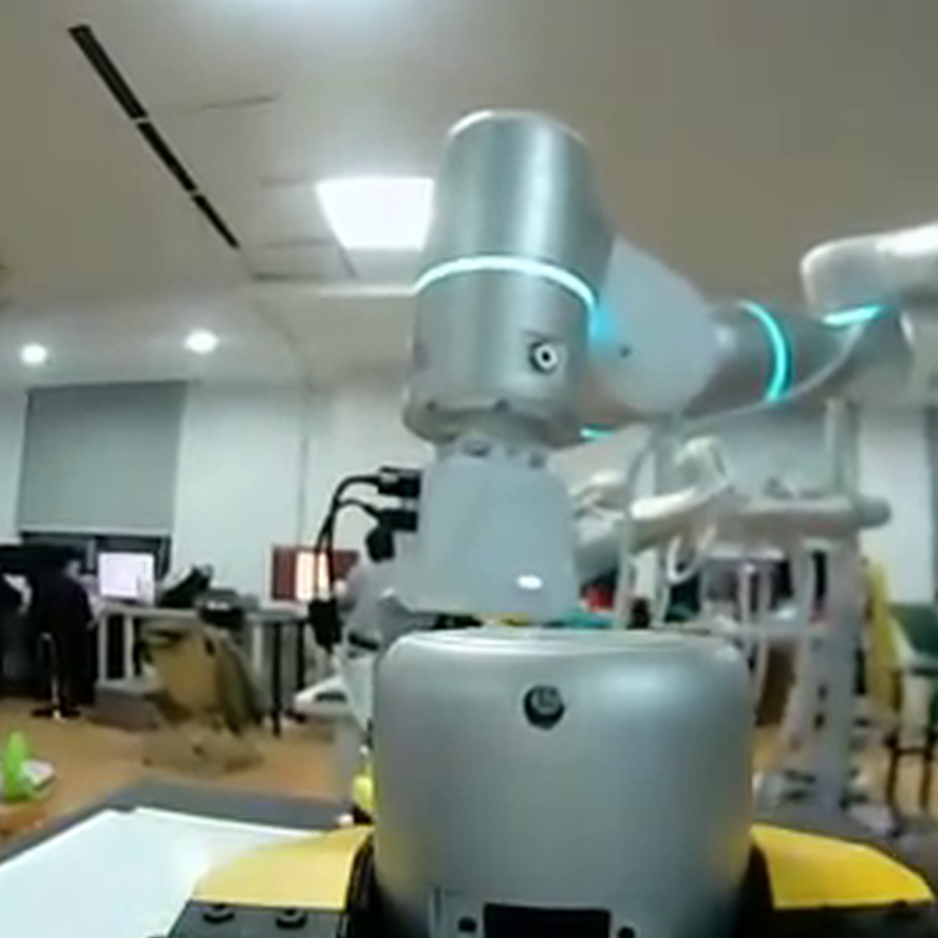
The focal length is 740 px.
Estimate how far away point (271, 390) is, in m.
4.835
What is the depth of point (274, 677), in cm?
429.0
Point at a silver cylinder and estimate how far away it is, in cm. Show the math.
Location: (523, 232)
Opposite edges: (423, 267), (592, 297)
Span in pixels = sqrt((592 - 423)^2 + (297 - 267)^2) = 172 px
Actual span ≈ 9.1 cm
Distance from the camera = focal length * actual span / span in pixels = 740 * 9.1 / 172 = 39.2 cm
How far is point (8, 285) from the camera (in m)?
3.228
